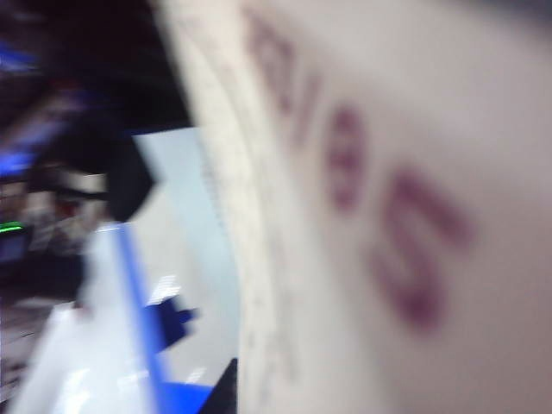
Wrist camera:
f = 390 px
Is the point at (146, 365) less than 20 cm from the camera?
No.
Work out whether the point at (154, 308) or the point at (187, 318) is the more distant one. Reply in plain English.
The point at (187, 318) is more distant.
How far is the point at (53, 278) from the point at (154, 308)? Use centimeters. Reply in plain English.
Approximately 12.1 cm.
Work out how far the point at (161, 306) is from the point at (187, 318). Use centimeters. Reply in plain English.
Somewhere around 5.1 cm.
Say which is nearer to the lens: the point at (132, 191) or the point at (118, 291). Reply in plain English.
The point at (118, 291), I think.
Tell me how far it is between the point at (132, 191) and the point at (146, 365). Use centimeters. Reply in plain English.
Just about 101.9 cm.
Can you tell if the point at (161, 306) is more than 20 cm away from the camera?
Yes.
